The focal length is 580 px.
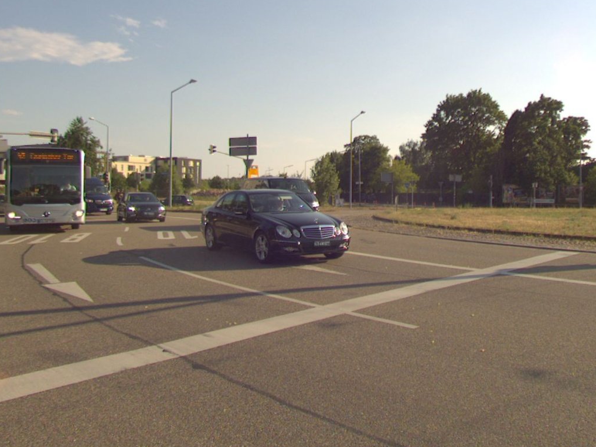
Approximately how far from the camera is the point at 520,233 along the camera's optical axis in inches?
655

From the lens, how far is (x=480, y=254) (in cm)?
1274

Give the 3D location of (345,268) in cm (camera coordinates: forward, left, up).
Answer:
(1065, -87, -78)

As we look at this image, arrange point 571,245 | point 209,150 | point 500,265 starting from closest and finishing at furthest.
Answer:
point 500,265, point 571,245, point 209,150

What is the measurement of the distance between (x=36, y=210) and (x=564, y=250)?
685 inches

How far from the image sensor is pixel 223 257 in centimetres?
1273

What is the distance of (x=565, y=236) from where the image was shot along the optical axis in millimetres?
15430

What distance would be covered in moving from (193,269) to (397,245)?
5947 mm

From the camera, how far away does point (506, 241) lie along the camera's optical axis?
1514cm

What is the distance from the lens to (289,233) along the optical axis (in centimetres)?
1167

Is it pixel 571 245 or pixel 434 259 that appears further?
pixel 571 245

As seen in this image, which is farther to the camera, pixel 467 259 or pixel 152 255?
pixel 152 255

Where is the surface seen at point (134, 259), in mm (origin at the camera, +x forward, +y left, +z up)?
(12397, 3351, -704)

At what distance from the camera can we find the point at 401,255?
12578 millimetres

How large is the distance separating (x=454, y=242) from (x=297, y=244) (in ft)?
18.6

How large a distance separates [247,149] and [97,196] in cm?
1098

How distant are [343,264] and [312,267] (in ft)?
2.71

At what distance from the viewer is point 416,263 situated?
11301 millimetres

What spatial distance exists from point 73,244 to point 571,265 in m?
12.5

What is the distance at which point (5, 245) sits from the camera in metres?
16.0

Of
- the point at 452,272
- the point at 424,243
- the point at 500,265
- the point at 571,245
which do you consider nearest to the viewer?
the point at 452,272

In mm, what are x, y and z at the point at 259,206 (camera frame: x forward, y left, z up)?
(15102, 968, 439)

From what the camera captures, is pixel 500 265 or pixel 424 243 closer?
pixel 500 265
